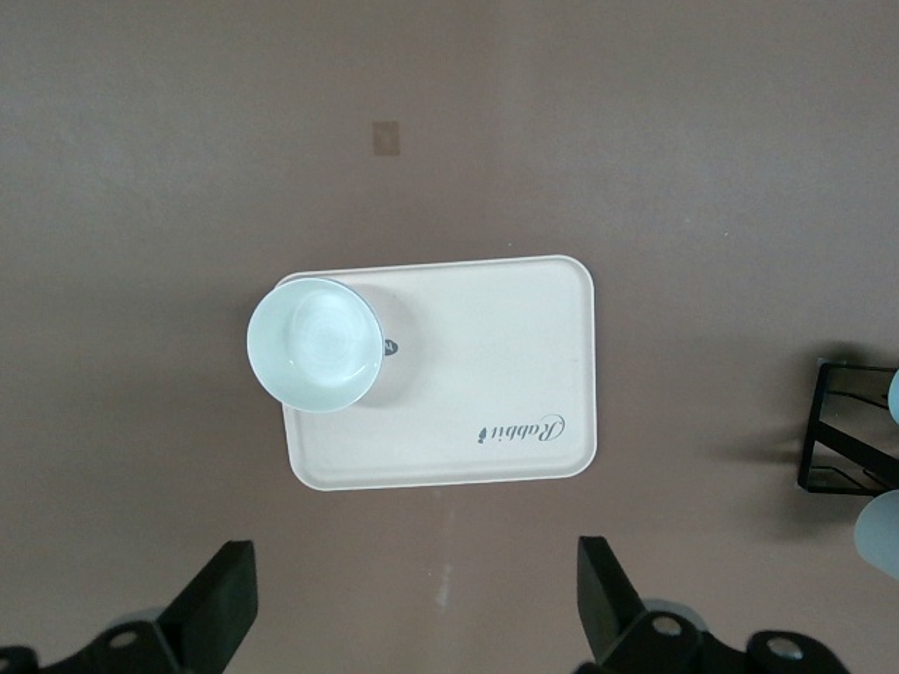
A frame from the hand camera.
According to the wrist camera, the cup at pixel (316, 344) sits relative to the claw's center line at 2.9 cm up.
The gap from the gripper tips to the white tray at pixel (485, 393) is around 37.8 cm.
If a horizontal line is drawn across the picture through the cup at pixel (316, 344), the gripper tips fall below it.
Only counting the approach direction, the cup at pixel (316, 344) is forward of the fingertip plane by 36.0 cm.
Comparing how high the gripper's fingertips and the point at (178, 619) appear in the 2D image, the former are higher.
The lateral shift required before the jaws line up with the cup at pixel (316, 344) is 12.1 cm left.
